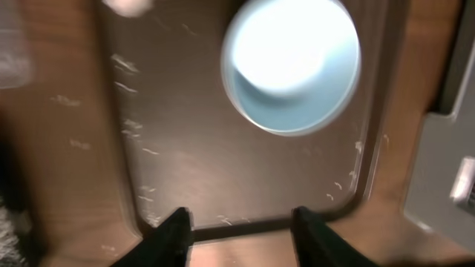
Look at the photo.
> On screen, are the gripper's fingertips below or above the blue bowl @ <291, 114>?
Below.
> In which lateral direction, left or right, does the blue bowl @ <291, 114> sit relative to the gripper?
Right!
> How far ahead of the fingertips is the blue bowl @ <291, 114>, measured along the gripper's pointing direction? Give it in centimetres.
17.1 centimetres forward.
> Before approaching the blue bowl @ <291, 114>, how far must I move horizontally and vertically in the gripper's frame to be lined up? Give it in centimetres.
5.6 centimetres right / 2.3 centimetres down.
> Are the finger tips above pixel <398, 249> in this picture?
Yes.
